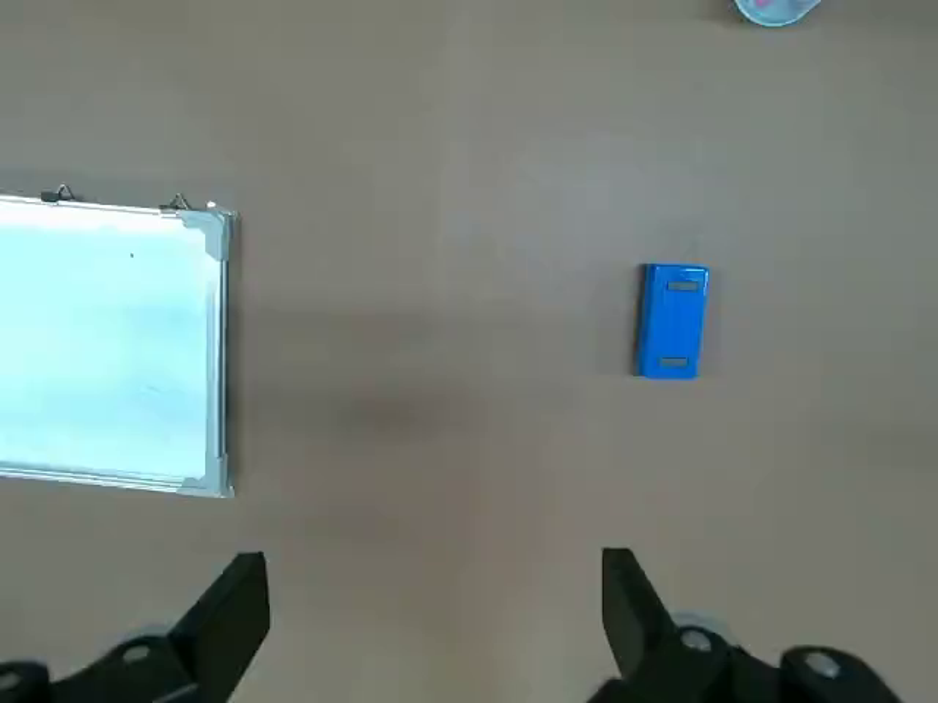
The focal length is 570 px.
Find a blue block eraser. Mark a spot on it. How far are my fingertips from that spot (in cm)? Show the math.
Where the fingertips would meet: at (439, 552), depth ≈ 15.6 cm
Blue block eraser: at (676, 286), depth ≈ 52.3 cm
Forward = object depth - fingertip depth = 52.3 - 15.6 = 36.7 cm
Right of the fingertips ≈ 19.8 cm
Down from the fingertips ≈ -11.7 cm
Distance = √(forward² + right² + down²) = √(36.7² + 19.8² + (-11.7)²) = 43.3 cm
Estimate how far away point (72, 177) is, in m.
0.561
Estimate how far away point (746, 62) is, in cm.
52.0
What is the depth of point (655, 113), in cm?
53.1
